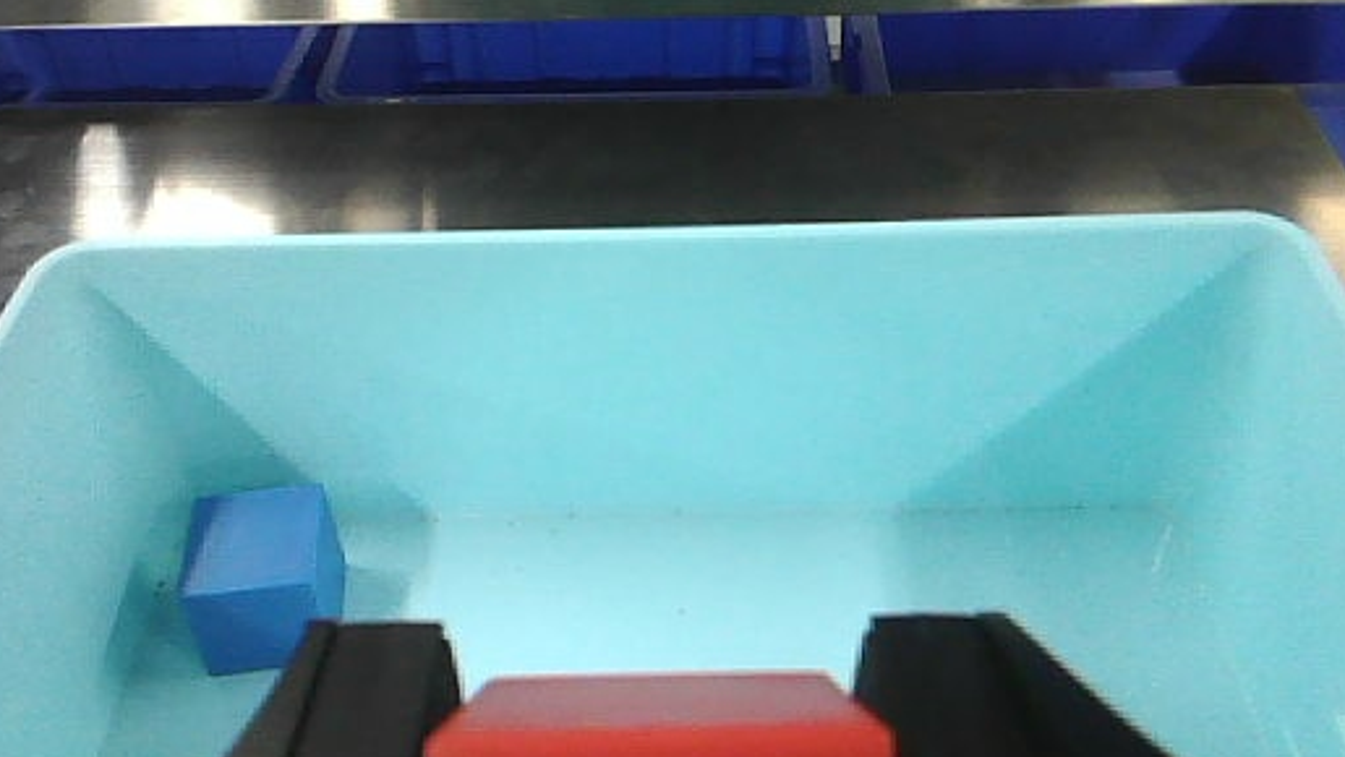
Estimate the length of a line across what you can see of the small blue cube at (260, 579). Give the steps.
Actual span ≈ 4.7 cm
Endpoints: (249, 492), (272, 668)
Span in pixels = √((272 - 249)² + (668 - 492)²) = 177 px
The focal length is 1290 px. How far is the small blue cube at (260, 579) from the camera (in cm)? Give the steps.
Distance from the camera = focal length · actual span / span in pixels = 1290 · 4.7 / 177 = 34.3 cm
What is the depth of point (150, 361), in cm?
35.2
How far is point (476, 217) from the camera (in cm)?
50.4
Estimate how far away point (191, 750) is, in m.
0.334
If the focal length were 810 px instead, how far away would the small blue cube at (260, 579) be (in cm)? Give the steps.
Distance from the camera = focal length · actual span / span in pixels = 810 · 4.7 / 177 = 21.5 cm
